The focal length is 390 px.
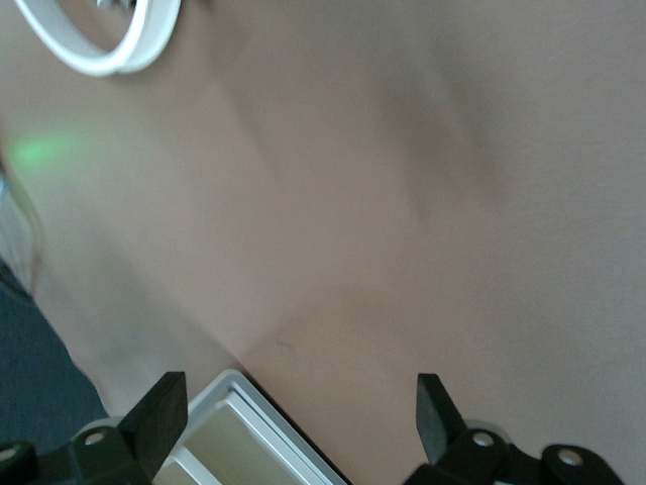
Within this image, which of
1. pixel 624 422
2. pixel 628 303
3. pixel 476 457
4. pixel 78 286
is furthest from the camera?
pixel 78 286

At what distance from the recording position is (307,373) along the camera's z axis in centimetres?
34.4

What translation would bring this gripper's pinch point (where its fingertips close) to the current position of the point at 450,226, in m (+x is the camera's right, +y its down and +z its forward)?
(0.079, -0.073, 0.052)

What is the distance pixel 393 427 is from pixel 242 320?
0.519 feet

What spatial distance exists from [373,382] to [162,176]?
0.239m

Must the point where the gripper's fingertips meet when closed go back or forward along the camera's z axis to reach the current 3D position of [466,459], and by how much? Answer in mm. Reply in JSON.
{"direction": "back", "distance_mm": 68}

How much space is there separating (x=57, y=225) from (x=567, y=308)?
1.691ft

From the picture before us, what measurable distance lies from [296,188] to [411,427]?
0.679ft

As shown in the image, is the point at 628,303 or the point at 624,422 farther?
the point at 624,422

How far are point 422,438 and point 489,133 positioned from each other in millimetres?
138

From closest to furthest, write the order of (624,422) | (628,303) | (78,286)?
(628,303) < (624,422) < (78,286)

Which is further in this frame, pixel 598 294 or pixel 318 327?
pixel 318 327

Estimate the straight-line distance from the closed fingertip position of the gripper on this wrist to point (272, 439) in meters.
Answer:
0.250

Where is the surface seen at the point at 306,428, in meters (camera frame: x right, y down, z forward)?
(-0.020, 0.181, 0.387)

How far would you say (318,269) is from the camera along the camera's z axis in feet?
0.922

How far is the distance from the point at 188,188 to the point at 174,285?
120 mm

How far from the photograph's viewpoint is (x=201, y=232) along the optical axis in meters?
0.329

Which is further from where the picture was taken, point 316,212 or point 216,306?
point 216,306

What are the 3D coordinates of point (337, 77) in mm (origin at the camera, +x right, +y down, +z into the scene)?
(6, -92, 211)

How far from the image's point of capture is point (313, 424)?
1.236ft

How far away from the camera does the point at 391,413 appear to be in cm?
31.2

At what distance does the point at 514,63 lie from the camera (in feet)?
0.554

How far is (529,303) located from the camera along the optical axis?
213mm

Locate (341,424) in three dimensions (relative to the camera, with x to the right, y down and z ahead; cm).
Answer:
(1.4, 16.1, 35.3)

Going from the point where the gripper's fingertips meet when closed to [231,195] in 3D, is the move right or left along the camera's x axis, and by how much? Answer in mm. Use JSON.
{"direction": "left", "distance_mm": 60}

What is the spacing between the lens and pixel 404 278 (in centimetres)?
24.7

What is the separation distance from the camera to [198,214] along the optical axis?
0.320 meters
